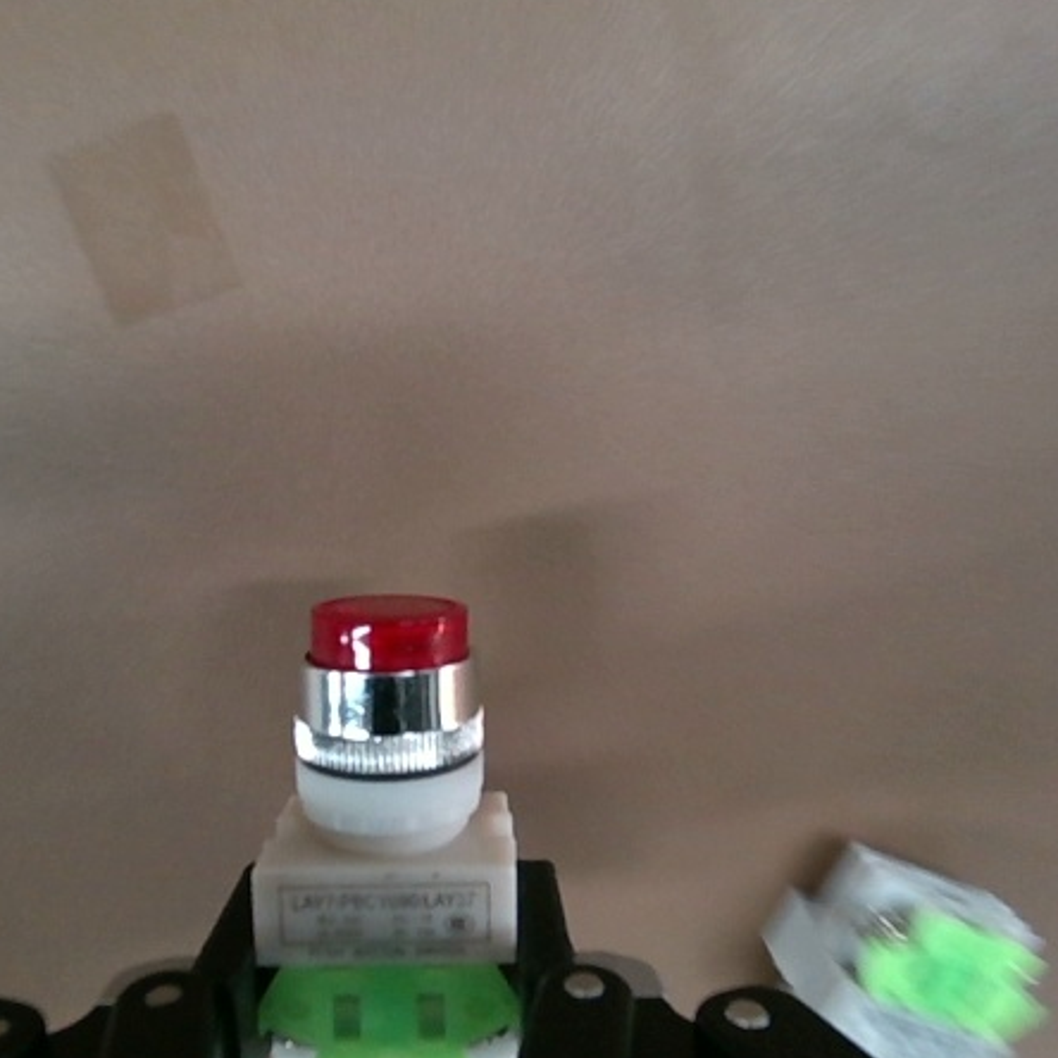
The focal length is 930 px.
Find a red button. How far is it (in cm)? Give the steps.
Position in the image: (363, 632)
Edge pixels: (313, 633), (468, 633)
Size in pixels = 468 - 313 = 155 px
Real size ≈ 2.4 cm
Distance from the camera = focal length · real size / size in pixels = 930 · 2.4 / 155 = 14.4 cm
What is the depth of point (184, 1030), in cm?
10.8
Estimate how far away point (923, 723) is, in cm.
18.6
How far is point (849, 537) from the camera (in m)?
0.173
